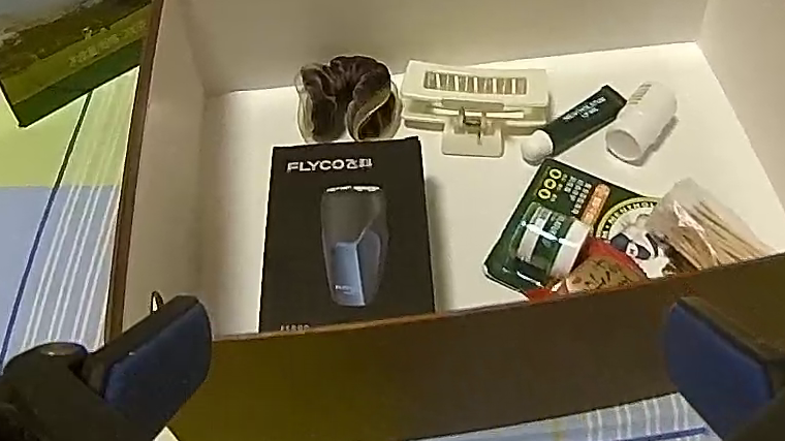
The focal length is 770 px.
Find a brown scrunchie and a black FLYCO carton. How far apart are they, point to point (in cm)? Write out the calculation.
Brown scrunchie: pixel (341, 94), depth ≈ 44.9 cm
Black FLYCO carton: pixel (347, 234), depth ≈ 35.6 cm
Difference across the image ≈ 7.0 cm
Depth difference = 44.9 − 35.6 = 9.3 cm
Total distance = √(difference across the image² + depth difference²) = √(7.0² + 9.3²) = 11.6 cm
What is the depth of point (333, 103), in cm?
44.3
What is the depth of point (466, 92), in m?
0.447
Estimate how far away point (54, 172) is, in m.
0.438
